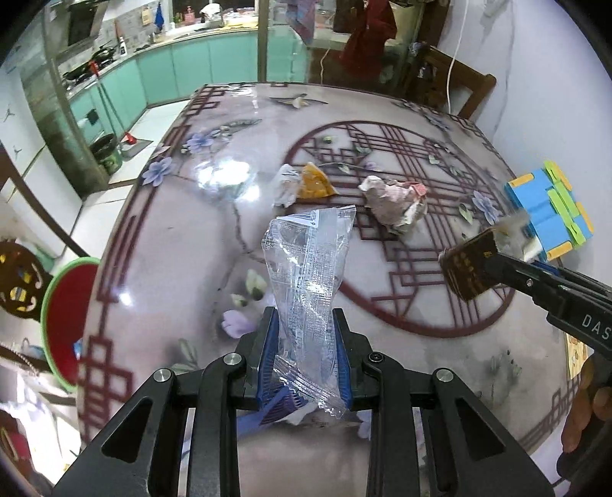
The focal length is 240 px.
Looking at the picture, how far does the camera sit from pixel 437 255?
26.7 centimetres

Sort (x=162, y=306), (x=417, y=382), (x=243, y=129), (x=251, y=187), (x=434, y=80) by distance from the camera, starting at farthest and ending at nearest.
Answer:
(x=434, y=80) → (x=243, y=129) → (x=251, y=187) → (x=162, y=306) → (x=417, y=382)

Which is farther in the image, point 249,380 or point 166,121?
point 166,121

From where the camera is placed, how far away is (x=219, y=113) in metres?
0.404

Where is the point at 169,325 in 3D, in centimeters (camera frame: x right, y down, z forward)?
(-13.1, 7.3, 19.8)

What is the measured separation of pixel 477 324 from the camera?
0.221m

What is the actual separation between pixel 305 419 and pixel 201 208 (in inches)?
10.26

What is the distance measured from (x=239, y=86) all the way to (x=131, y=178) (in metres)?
1.369

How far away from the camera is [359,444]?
6.14 inches

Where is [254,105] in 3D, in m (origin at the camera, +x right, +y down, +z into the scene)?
(-0.102, -0.311, 0.427)

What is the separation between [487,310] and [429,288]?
4.03 inches

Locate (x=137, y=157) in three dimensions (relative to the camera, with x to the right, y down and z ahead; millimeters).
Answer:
(-1328, -759, 1447)

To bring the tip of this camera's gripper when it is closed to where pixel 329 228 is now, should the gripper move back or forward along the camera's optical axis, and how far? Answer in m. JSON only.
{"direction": "back", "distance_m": 0.023}

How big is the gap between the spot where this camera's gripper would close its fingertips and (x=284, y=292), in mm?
40

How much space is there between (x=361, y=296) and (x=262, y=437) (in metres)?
0.169

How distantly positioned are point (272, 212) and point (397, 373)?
23.7 cm

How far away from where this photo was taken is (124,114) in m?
1.530

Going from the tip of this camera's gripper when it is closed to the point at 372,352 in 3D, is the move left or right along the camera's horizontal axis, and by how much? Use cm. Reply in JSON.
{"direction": "right", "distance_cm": 2.7}

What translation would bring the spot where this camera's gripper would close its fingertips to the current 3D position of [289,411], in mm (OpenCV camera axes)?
(-11, 106, 40)

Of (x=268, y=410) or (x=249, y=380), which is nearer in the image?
(x=249, y=380)

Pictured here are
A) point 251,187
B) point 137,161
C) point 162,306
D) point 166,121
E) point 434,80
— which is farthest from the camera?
point 166,121

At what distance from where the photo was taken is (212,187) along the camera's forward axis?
29.2 centimetres

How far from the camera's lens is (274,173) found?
0.314 meters

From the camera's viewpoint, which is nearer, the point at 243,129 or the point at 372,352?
the point at 372,352

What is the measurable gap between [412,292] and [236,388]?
0.739 ft

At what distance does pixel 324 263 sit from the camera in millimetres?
98

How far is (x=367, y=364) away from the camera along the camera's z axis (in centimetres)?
7.4
